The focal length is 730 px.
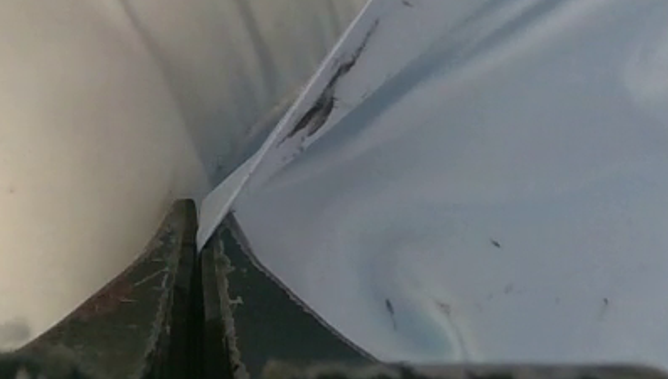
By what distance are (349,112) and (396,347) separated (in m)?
0.095

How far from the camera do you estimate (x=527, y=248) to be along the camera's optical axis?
0.293 meters

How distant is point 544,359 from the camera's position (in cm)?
29.3

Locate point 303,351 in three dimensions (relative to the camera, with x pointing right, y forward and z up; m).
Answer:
(-0.003, 0.079, -0.017)

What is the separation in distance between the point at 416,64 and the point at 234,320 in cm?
21.2

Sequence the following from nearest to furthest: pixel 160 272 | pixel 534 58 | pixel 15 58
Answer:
pixel 160 272
pixel 15 58
pixel 534 58

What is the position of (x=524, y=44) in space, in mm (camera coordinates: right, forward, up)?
(70, 281, 54)

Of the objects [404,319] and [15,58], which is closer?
[15,58]

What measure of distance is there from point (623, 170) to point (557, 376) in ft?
0.879

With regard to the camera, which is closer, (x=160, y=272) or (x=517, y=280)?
(x=160, y=272)

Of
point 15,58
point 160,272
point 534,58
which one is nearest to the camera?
point 160,272

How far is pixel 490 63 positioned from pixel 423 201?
5.9 cm

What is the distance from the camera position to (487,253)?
0.968ft

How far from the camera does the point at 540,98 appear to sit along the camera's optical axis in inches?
11.32

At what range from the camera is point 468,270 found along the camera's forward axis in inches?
11.67

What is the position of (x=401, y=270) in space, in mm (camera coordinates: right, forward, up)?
(25, 300, -31)

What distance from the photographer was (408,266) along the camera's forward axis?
300mm

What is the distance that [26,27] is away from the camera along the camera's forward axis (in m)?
0.143

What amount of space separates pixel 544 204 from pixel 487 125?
36 millimetres

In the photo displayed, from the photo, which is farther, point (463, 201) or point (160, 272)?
point (463, 201)

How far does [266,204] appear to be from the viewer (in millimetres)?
308

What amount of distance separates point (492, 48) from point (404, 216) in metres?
0.073

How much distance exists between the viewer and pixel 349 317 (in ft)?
0.997
